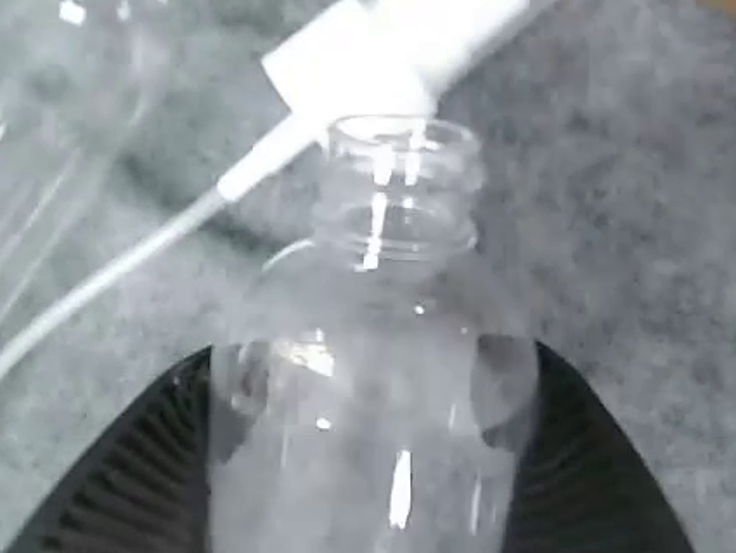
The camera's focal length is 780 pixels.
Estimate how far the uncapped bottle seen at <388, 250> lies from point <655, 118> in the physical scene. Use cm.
5.2 cm
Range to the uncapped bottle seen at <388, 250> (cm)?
10.9 cm
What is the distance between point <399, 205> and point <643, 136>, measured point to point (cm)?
4.7 cm
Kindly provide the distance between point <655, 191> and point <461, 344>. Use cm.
4.5 cm
